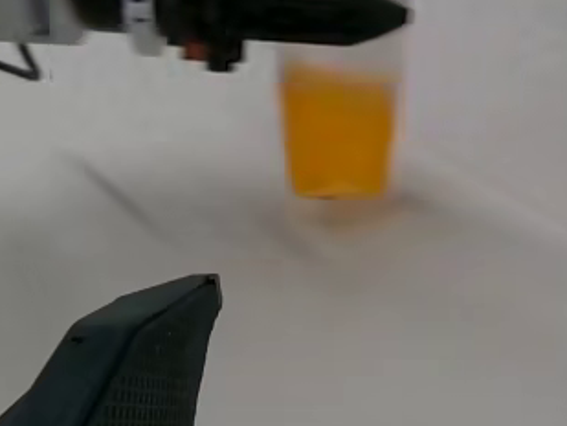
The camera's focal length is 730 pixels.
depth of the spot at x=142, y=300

9.1 cm from the camera.

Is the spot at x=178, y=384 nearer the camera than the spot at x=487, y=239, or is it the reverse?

The spot at x=178, y=384 is the nearer one.

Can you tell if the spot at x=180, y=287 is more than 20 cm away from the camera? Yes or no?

no

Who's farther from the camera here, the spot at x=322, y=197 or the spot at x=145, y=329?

The spot at x=322, y=197 lies farther out.

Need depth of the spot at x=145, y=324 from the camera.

The spot at x=145, y=324 sits about 8.1 cm away.

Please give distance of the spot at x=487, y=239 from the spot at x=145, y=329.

Roughly 32.1 cm in a straight line.

